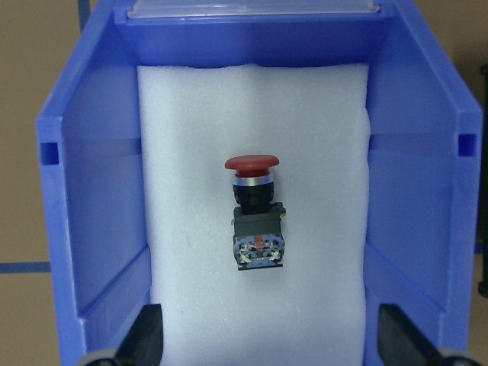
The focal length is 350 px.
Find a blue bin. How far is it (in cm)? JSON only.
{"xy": [88, 98], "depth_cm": 18.7}
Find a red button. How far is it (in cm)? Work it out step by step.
Position in the image: (249, 165)
Edges: (225, 166), (271, 166)
Apparent size = 271 - 225 = 46 px
Physical size ~ 3.3 cm
Depth = focal length * physical size / apparent size = 350 * 3.3 / 46 = 25.1 cm
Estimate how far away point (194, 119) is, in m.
0.26
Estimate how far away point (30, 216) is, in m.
0.28
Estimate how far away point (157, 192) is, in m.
0.26
